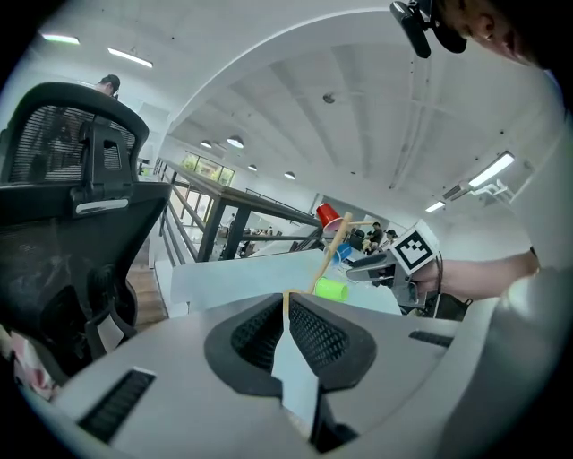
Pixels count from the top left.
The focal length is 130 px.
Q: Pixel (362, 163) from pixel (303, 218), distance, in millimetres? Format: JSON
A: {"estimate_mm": 4942}
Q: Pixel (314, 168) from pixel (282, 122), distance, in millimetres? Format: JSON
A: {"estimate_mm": 2880}
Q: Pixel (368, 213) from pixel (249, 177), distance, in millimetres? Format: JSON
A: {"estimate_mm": 6488}
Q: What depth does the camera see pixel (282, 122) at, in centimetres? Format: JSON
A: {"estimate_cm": 398.0}
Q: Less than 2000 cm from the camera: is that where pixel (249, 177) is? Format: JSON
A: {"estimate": true}
